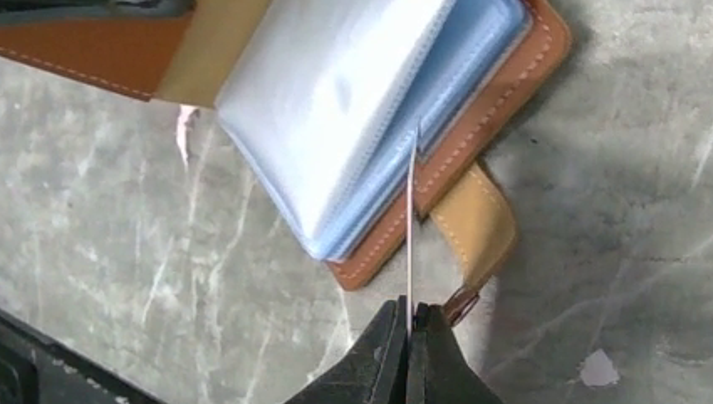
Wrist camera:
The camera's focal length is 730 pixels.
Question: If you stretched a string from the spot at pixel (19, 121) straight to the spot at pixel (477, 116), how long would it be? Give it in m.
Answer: 0.292 m

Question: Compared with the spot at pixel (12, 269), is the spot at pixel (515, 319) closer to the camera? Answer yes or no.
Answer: Yes

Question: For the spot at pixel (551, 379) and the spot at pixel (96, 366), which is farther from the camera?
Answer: The spot at pixel (96, 366)

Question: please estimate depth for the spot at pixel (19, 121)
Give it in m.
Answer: 0.384 m

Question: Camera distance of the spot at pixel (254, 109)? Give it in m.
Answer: 0.216 m

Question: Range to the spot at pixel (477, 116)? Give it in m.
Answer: 0.167 m

